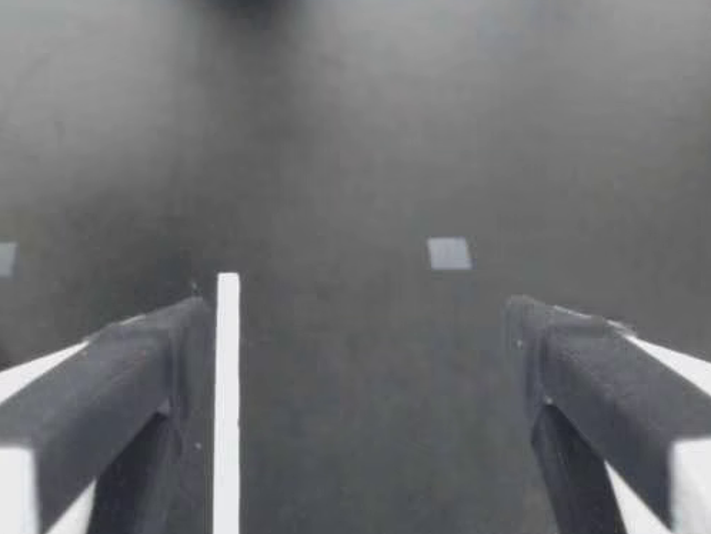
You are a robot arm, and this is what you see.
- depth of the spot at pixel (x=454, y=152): 48.2 centimeters
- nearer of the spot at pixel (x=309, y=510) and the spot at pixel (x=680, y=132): The spot at pixel (x=309, y=510)
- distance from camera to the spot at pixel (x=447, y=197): 46.2 centimeters
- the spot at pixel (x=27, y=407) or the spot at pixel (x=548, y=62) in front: The spot at pixel (x=27, y=407)
